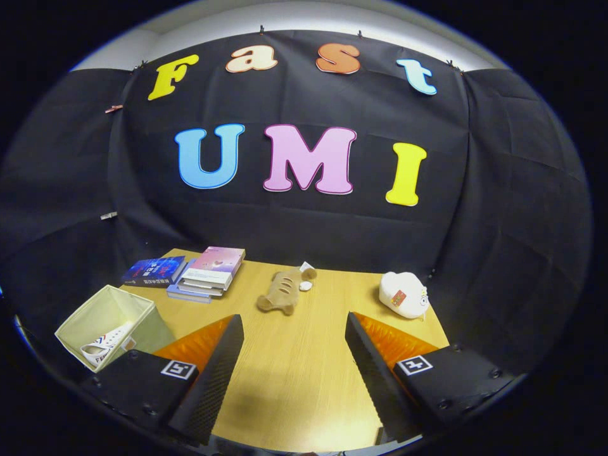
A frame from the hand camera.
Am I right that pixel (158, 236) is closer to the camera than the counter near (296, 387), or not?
no

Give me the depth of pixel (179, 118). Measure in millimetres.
Approximately 754 millimetres.

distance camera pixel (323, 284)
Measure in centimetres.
It's about 71 centimetres away.

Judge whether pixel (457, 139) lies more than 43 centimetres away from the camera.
yes

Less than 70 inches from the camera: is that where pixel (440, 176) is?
yes

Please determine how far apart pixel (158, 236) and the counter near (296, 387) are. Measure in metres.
Estimated: 1.14 metres.

